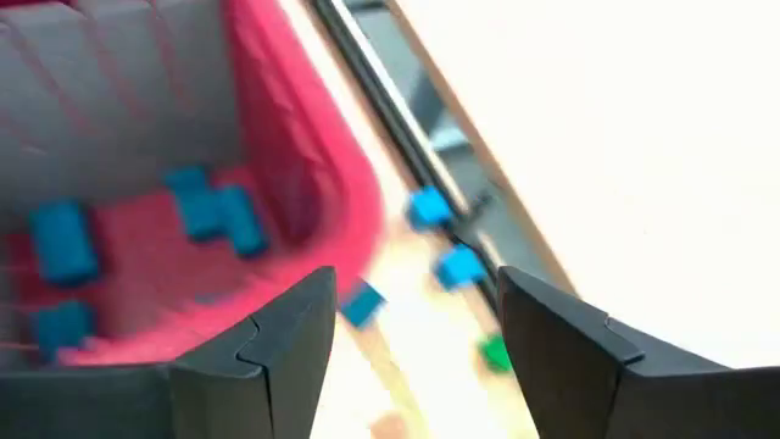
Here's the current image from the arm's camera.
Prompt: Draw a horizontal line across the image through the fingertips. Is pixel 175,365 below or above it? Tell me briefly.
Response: Pixel 175,365 appears below the fingertips in the image.

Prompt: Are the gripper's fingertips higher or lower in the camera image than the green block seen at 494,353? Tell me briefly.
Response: In the camera image, the gripper's fingertips appear higher than the green block seen at 494,353.

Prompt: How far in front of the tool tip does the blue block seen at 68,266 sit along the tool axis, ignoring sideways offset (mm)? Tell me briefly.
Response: The blue block seen at 68,266 is 170 mm ahead.

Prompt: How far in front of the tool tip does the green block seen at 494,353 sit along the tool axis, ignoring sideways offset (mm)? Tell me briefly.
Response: The green block seen at 494,353 is 198 mm ahead.

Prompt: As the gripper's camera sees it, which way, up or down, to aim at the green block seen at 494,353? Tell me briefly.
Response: In the picture, down.

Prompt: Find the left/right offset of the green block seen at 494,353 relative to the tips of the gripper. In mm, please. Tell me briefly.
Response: Should be 85 mm right.

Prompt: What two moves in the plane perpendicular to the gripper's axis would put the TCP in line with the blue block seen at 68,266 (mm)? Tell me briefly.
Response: Go 254 mm left and 82 mm down.

